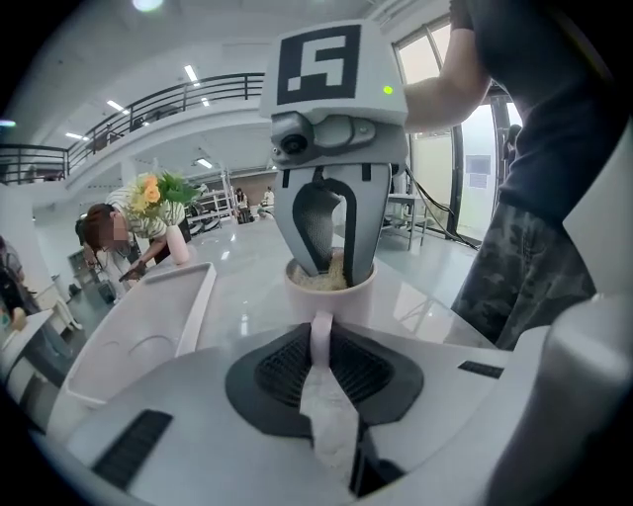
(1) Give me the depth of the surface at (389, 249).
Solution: Roughly 82.2 inches.
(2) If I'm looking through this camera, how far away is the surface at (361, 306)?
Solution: Roughly 4.5 inches.
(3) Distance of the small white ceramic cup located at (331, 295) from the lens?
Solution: Roughly 4.2 inches.
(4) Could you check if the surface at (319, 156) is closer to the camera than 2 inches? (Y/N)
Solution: N.
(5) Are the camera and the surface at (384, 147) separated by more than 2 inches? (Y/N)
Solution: Y.
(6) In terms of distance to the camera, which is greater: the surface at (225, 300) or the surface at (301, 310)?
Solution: The surface at (225, 300).
